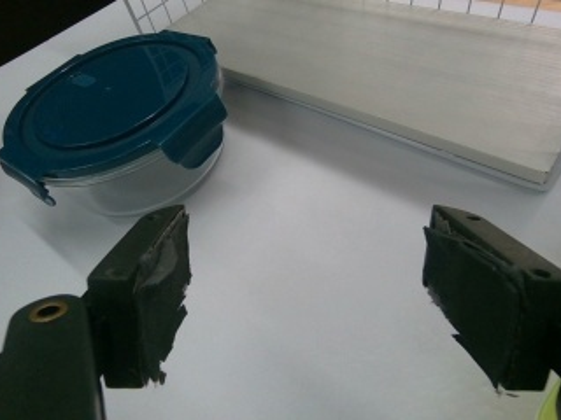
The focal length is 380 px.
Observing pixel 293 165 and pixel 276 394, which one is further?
pixel 293 165

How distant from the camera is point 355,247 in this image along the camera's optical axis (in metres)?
0.23

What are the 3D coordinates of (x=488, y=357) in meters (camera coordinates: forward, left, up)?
(0.078, -0.042, -0.030)

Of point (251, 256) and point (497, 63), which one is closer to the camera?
point (251, 256)

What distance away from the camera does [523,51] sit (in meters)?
0.28

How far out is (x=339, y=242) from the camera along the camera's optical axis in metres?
0.23

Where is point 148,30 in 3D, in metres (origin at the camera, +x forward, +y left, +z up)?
(0.452, 0.159, 0.216)

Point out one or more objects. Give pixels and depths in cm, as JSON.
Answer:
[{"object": "container", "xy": [114, 105], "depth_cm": 23.6}]

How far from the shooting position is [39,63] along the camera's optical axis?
45.2cm

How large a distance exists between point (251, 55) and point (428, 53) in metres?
0.15

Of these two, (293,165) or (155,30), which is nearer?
(293,165)

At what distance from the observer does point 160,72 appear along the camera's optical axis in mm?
251

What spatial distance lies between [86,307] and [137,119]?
0.576ft

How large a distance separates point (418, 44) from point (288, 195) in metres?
0.17

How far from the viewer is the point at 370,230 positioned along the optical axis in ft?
0.76

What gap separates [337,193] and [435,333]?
4.11 inches

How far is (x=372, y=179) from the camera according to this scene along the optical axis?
25.5 centimetres

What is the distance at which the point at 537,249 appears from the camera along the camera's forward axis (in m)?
0.20
